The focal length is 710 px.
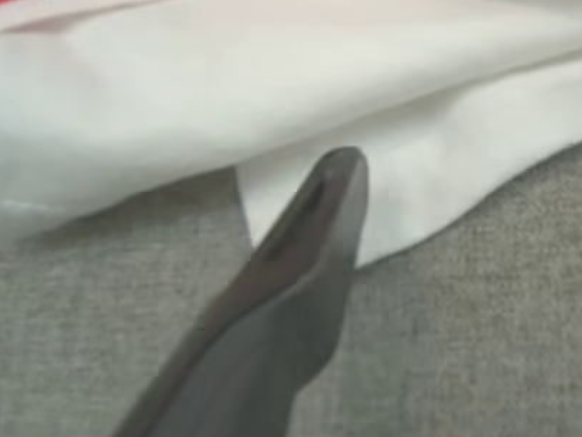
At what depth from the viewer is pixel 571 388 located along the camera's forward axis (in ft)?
0.322

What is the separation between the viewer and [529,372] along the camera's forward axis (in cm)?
10.1

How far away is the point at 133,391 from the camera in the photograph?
128mm

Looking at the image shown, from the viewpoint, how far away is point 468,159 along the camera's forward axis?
0.107m

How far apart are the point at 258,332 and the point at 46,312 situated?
70 mm

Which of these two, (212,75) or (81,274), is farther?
(81,274)

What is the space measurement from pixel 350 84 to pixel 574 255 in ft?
0.140

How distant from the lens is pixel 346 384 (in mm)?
113

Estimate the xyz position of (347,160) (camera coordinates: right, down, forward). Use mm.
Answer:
(8, -8, 105)

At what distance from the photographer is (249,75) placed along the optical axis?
112mm

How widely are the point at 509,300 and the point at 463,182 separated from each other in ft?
0.063

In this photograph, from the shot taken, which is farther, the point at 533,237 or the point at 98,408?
the point at 98,408

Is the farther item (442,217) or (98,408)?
(98,408)

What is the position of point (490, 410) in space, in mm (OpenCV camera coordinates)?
(28, 28, 102)

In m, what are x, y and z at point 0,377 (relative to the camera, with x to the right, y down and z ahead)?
(-0.048, 0.026, 0.141)

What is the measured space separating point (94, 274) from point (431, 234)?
0.200 feet

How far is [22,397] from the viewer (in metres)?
0.138

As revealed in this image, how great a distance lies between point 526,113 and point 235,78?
4.5 cm

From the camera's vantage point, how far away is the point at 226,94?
0.112 metres

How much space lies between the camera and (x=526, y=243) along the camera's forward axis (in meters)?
0.105
